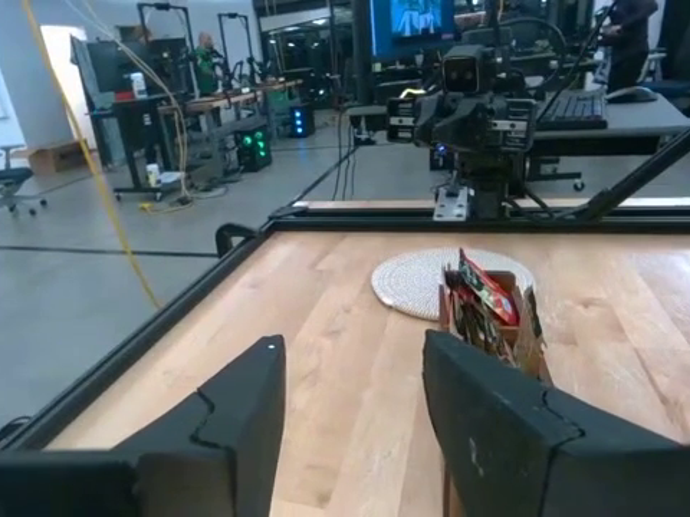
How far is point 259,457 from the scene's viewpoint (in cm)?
7.5

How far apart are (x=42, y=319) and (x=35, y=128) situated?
4.039 meters

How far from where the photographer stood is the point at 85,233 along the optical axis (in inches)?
144.51

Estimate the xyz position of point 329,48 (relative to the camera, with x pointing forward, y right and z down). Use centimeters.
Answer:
(520.6, -18.1, -234.9)

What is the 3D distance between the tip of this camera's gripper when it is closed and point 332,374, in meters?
0.348

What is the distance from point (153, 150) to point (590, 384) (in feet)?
15.827

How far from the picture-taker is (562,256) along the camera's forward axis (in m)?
0.647

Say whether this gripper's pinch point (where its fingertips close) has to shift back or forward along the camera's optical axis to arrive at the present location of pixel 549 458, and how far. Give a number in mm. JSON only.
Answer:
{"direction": "back", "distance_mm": 49}

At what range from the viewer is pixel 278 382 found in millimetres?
88

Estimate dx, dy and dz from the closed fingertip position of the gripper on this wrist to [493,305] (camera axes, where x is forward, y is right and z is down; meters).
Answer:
(0.303, 0.126, 0.020)

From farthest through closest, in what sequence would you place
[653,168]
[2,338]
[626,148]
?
[2,338] → [626,148] → [653,168]

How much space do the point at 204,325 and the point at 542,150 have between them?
89.5cm

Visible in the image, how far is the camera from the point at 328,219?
827 mm

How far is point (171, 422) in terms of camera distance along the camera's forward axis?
63 millimetres

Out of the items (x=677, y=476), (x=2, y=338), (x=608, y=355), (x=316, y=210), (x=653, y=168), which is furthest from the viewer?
(x=2, y=338)

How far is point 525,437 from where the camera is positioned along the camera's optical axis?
6.6 cm

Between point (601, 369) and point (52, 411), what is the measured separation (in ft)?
1.601

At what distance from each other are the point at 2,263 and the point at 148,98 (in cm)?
197.8

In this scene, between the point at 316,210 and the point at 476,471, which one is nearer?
the point at 476,471

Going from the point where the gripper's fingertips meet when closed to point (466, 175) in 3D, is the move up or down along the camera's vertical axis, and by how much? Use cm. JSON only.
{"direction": "up", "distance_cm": 15.2}

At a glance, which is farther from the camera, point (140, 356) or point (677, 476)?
point (140, 356)

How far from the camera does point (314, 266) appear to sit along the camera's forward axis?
68.2cm

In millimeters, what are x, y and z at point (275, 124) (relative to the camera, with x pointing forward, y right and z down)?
(5558, -850, -1613)

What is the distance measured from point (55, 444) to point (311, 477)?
229 millimetres

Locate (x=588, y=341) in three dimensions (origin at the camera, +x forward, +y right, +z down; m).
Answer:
(0.468, 0.234, 0.080)

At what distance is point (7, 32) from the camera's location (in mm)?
4945

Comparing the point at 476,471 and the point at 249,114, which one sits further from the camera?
the point at 249,114
